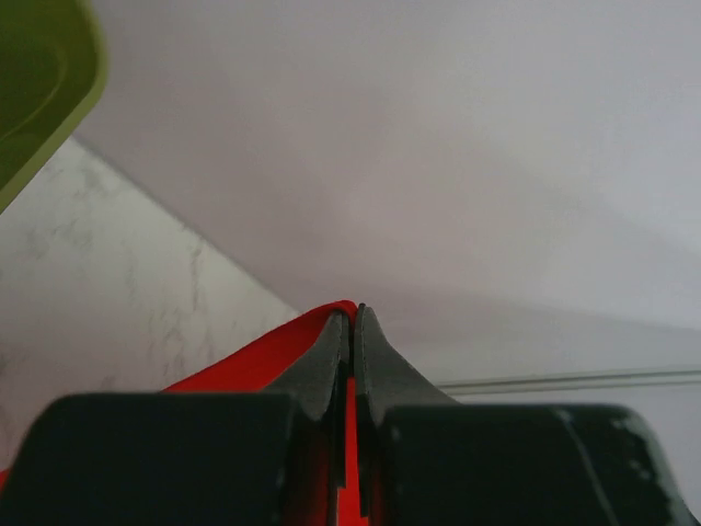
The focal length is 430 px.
the spot at (3, 249) camera depth	39.5 centimeters.
the spot at (678, 264) depth value	56.0 centimeters.
the spot at (517, 288) depth	64.8 centimeters.
distance from the spot at (678, 264) to the spot at (383, 249)	38.9 centimeters.
the spot at (383, 249) distance from viewpoint	59.8 centimeters.
depth reading for the spot at (173, 326)	54.6 centimeters.
the spot at (348, 171) depth from viewpoint	47.9 centimeters.
the spot at (632, 285) camera depth	61.2 centimeters.
